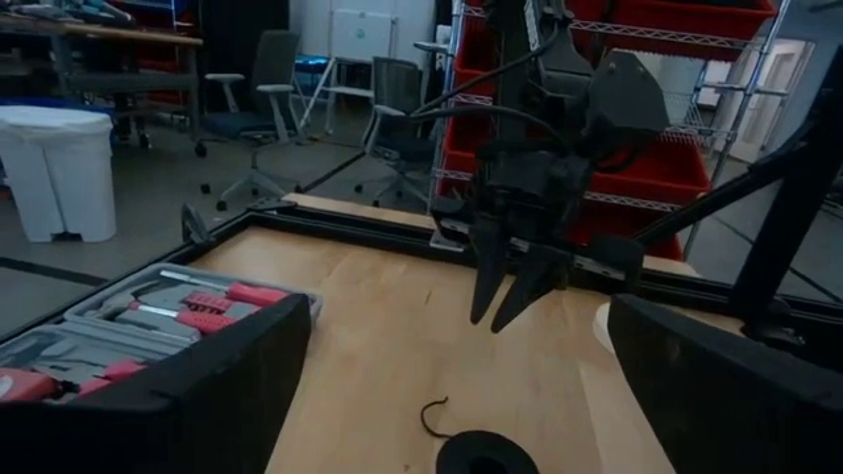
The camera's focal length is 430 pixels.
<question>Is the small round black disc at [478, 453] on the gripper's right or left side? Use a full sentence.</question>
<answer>In the photo, the small round black disc at [478, 453] is found to the right of the gripper.</answer>
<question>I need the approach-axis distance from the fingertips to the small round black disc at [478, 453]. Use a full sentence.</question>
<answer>The along-axis distance from the fingertips to the small round black disc at [478, 453] works out to 130 mm.</answer>
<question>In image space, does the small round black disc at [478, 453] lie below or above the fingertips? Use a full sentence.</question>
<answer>The small round black disc at [478, 453] appears below the fingertips in the frame.</answer>
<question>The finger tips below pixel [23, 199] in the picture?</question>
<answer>Yes.</answer>
